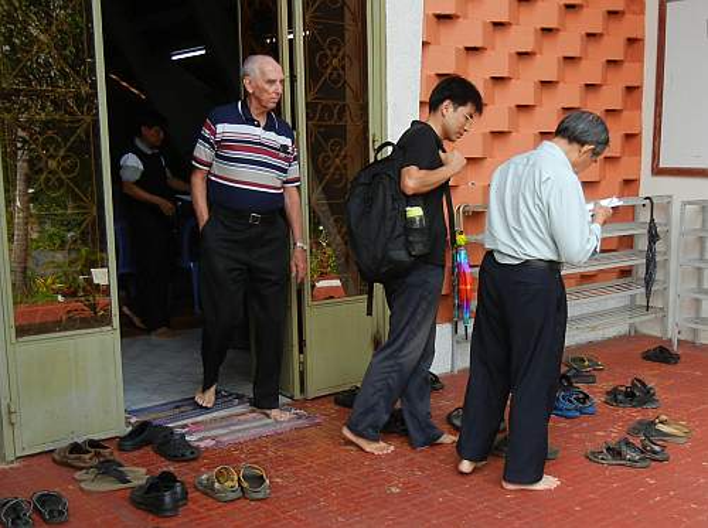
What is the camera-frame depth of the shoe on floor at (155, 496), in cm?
365.6
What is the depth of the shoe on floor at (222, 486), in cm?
383.4
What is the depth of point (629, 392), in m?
5.227
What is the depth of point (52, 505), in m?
3.611
